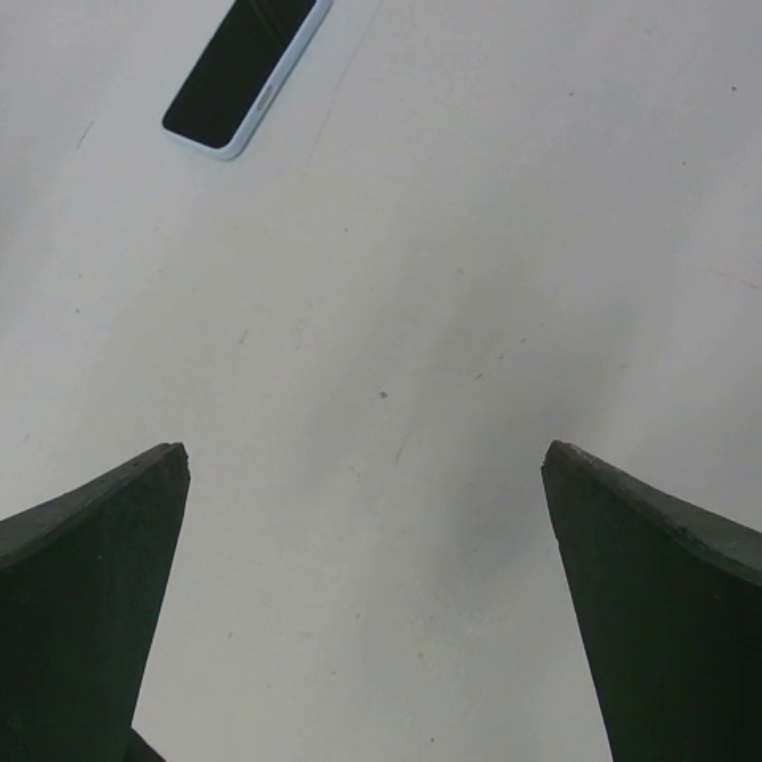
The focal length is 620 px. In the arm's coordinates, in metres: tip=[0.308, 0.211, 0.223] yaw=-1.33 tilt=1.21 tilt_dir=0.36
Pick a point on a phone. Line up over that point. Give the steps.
Phone: at (261, 38)
Going straight down, the gripper lands at: (482, 525)
Offset right in the image ≈ -0.134 m
Offset up in the image ≈ 0.346 m
Image right, in the arm's axes = (cos(yaw), sin(yaw)) = (cos(-1.33), sin(-1.33)) = (0.238, -0.971)
Image up, in the arm's axes = (-sin(yaw), cos(yaw)) = (0.971, 0.238)
Move = offset right * image right + offset up * image up = -0.134 * (0.238, -0.971) + 0.346 * (0.971, 0.238) = (0.304, 0.212) m
New position = tip + move = (0.308, 0.211) + (0.304, 0.212) = (0.612, 0.423) m
Distance to move = sqrt(0.304^2 + 0.212^2) = 0.371 m
Already lined up (within 0.02 m)? 0.371 >= 0.02, so no
